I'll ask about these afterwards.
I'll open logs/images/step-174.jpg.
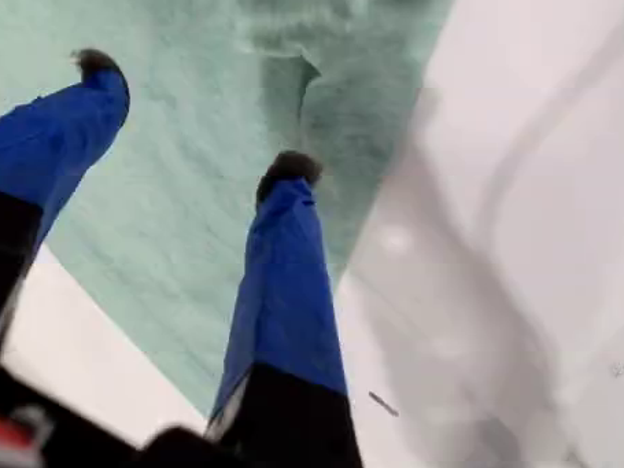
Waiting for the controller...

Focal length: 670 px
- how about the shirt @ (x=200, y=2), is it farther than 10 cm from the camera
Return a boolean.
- true
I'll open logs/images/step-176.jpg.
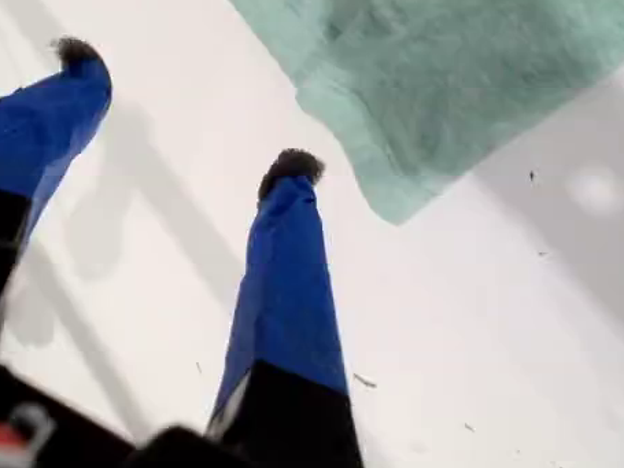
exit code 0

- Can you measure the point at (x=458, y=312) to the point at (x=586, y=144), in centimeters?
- 7.2 cm
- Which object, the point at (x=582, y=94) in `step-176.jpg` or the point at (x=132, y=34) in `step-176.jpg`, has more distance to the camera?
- the point at (x=132, y=34) in `step-176.jpg`
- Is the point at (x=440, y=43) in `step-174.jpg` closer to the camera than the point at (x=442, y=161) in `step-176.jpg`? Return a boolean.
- false
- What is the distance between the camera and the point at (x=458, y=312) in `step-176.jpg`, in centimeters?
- 23.5 cm
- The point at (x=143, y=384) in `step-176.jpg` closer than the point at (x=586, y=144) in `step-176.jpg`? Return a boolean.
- false
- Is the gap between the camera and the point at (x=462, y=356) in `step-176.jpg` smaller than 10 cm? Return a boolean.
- false
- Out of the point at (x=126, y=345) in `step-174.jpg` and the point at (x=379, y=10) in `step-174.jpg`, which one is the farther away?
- the point at (x=126, y=345) in `step-174.jpg`
